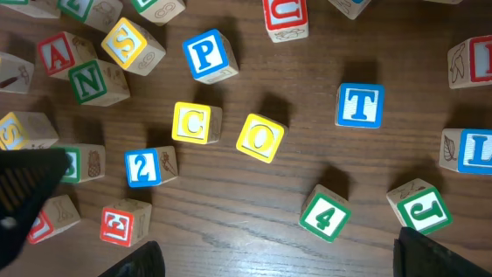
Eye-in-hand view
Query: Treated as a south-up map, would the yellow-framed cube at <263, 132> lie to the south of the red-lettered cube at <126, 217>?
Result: Yes.
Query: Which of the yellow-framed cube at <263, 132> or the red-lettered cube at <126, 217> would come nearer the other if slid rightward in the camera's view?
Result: The red-lettered cube.
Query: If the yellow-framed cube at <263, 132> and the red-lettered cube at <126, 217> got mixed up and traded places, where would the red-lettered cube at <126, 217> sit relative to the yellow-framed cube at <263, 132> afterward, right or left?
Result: Right.
